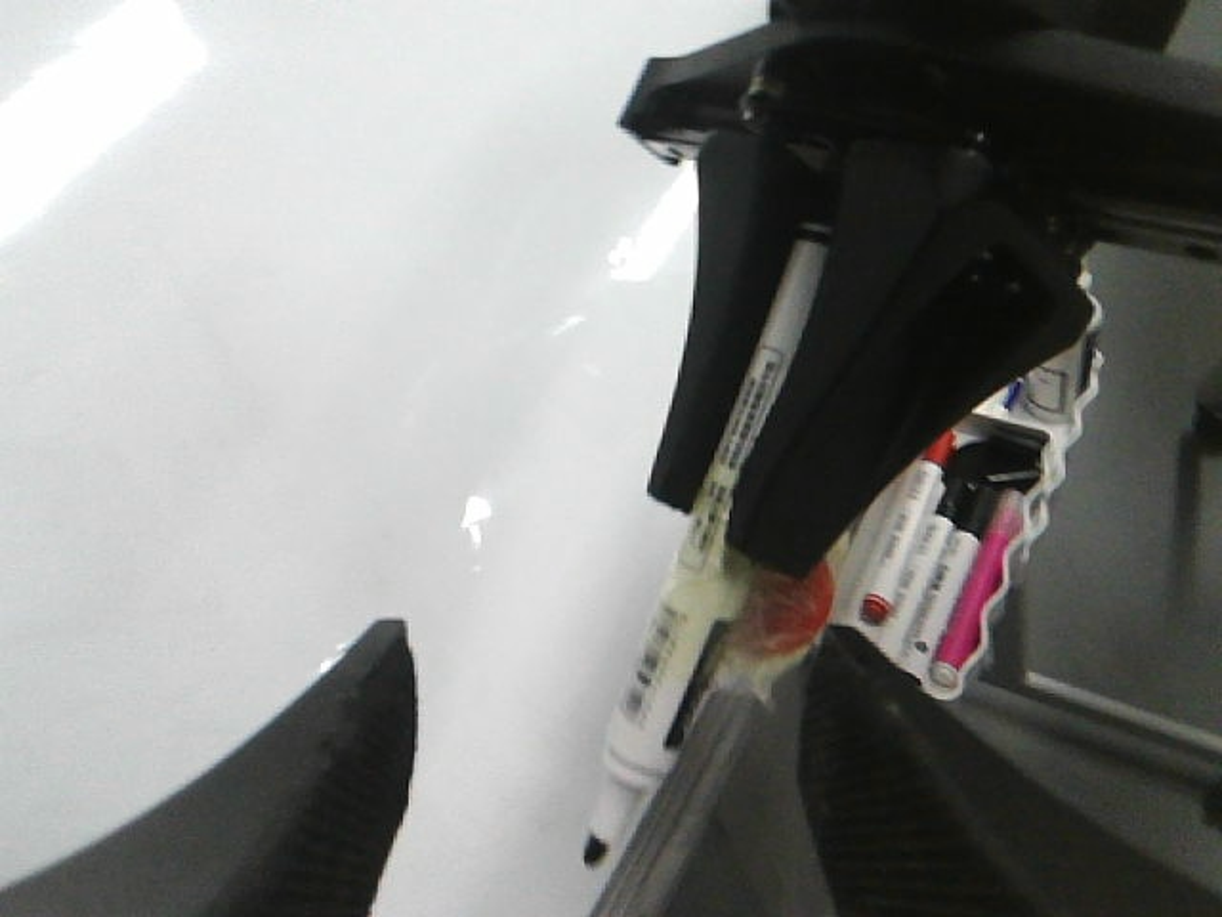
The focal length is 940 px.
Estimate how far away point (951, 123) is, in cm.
14.1
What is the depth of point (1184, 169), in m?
0.134
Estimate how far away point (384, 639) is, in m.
0.106
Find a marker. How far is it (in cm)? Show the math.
Position in the image: (707, 587)
Endpoints: (685, 540), (753, 566)
Span in the image = √((753 − 685)² + (566 − 540)²) = 73 px
Physical span ≈ 1.3 cm
Depth = focal length × physical span ÷ span in the image = 940 × 1.3 ÷ 73 = 16.7 cm
